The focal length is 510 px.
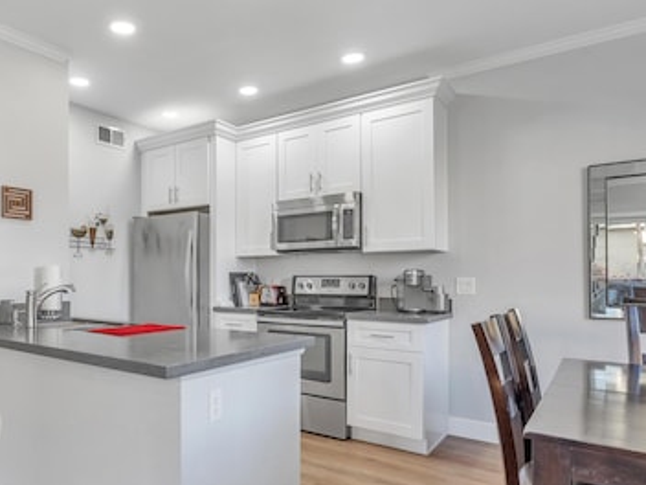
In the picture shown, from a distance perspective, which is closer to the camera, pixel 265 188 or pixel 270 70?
pixel 270 70

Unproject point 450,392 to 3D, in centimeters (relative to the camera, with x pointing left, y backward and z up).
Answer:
(-89, -396, -111)

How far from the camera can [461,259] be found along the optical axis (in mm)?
3990

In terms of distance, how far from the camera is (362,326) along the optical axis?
145 inches

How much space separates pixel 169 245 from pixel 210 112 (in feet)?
4.22

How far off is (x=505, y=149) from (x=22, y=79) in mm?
3255

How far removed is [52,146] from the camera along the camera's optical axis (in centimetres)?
314

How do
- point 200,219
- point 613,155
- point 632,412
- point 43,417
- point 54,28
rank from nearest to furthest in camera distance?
point 632,412 < point 43,417 < point 54,28 < point 613,155 < point 200,219

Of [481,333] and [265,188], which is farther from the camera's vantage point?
[265,188]

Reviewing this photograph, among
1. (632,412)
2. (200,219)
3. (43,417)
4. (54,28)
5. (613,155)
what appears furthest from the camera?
(200,219)

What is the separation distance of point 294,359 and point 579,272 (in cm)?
221

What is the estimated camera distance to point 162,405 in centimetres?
163

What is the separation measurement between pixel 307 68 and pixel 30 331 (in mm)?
2602

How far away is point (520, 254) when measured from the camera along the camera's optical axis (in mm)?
3819

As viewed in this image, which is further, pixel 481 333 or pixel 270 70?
pixel 270 70

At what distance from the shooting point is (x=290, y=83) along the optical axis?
4077 mm

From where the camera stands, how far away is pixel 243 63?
11.9ft

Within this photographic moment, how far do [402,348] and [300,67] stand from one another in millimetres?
2082

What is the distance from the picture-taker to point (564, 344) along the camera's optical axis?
3642 millimetres

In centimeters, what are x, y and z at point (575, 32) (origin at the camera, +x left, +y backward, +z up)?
(-148, -360, 127)

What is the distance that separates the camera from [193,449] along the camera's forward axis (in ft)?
5.38

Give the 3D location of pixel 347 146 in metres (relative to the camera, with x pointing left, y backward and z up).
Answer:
(-0.15, -4.13, 0.73)

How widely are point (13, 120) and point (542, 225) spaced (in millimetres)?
3485
